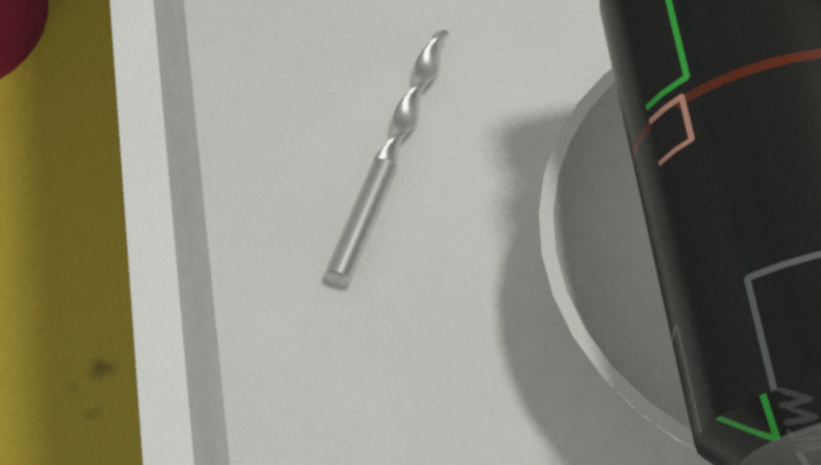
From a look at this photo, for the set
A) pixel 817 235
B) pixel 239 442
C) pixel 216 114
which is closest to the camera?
pixel 817 235

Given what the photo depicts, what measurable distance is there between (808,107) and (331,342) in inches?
5.07

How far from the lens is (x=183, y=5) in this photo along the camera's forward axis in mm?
422

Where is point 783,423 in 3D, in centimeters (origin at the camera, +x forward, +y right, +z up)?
(28.7, 6.2, -3.2)

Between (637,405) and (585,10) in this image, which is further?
(585,10)

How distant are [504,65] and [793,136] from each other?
5.26 inches

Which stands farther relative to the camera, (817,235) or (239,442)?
(239,442)

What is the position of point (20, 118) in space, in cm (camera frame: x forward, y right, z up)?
(41.4, -9.4, 2.7)

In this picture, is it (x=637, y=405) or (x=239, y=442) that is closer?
(x=637, y=405)

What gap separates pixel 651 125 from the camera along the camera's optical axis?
0.317 metres

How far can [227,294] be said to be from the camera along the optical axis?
15.22 inches

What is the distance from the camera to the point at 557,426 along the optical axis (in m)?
0.371

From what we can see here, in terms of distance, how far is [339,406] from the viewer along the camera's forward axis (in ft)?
1.223

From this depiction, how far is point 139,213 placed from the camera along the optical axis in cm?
26.0

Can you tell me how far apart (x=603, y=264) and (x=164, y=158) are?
139 mm

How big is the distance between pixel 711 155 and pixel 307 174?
127mm

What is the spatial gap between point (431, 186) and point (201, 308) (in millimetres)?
95

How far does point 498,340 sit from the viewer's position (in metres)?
0.381

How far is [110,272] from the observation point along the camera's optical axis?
15.46 inches

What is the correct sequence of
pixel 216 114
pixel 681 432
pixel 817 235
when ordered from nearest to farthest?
pixel 817 235, pixel 681 432, pixel 216 114

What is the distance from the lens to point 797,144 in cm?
29.5

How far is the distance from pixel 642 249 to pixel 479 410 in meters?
0.053

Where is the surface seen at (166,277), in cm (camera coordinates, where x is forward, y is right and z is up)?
(25.5, -3.6, -0.7)
